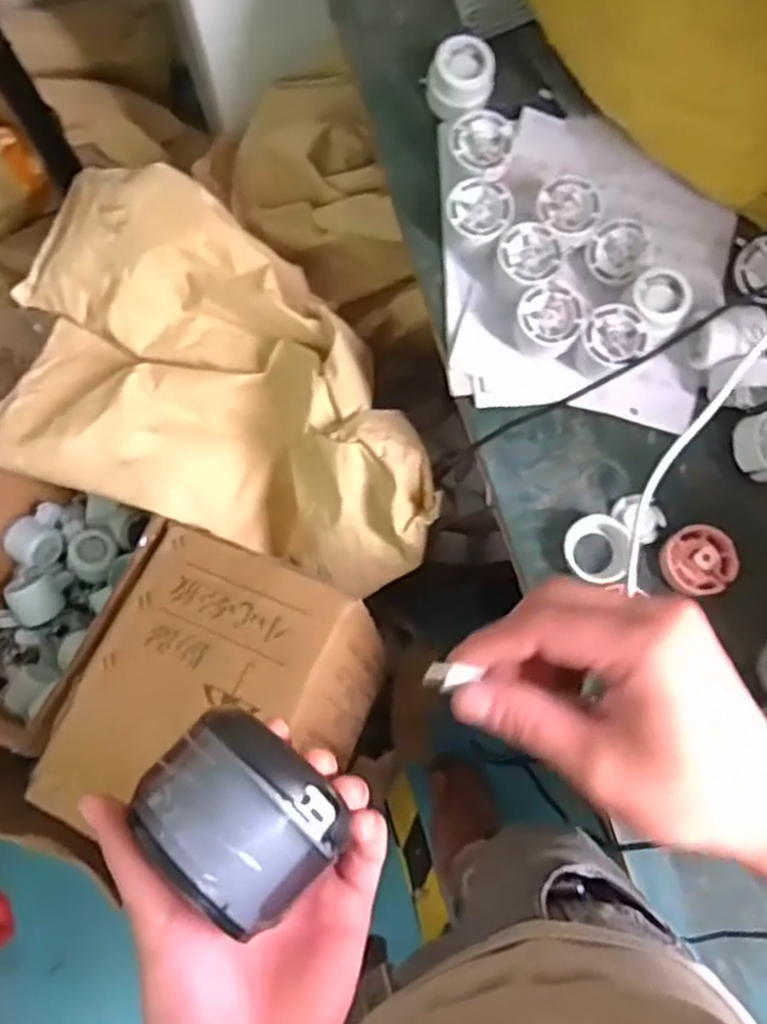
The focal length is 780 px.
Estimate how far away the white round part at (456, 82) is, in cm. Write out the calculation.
Opposite edges: (457, 34), (457, 118)
Physical size ≈ 7.4 cm
Size in the image = 118 - 34 = 84 px
Depth = focal length × physical size / size in the image = 780 × 7.4 / 84 = 68.7 cm
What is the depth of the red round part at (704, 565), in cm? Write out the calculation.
Opposite edges: (658, 562), (740, 562)
Physical size ≈ 6.6 cm
Size in the image = 740 - 658 = 82 px
Depth = focal length × physical size / size in the image = 780 × 6.6 / 82 = 62.8 cm
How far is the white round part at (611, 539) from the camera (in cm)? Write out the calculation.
Opposite edges: (597, 514), (597, 585)
Physical size ≈ 5.9 cm
Size in the image = 585 - 514 = 71 px
Depth = focal length × physical size / size in the image = 780 × 5.9 / 71 = 64.8 cm
